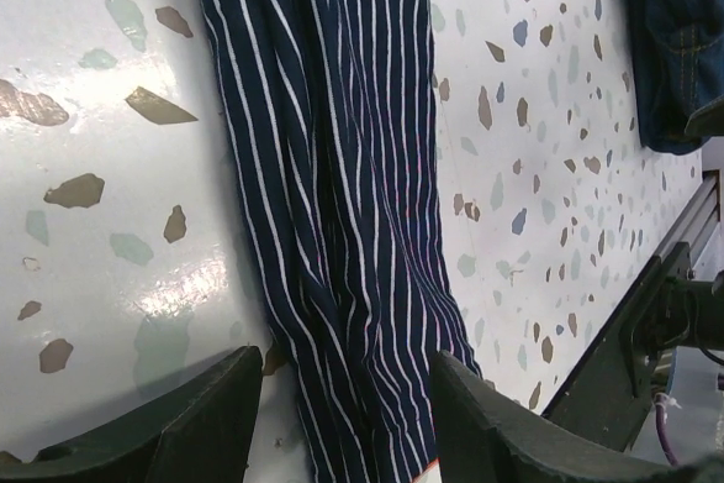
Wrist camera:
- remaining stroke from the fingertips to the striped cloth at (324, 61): 5.0 centimeters
